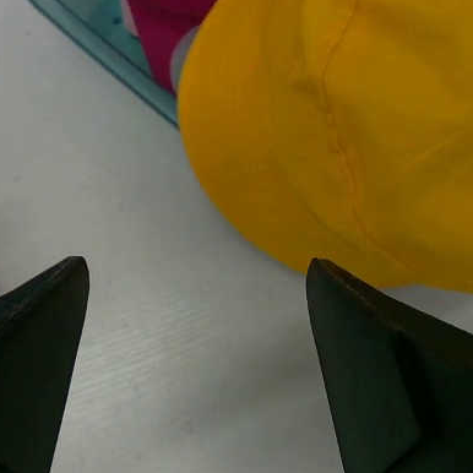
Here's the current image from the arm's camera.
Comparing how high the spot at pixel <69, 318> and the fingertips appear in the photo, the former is lower.
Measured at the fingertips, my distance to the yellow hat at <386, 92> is 0.086 m.
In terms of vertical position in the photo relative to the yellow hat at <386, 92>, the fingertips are further down.
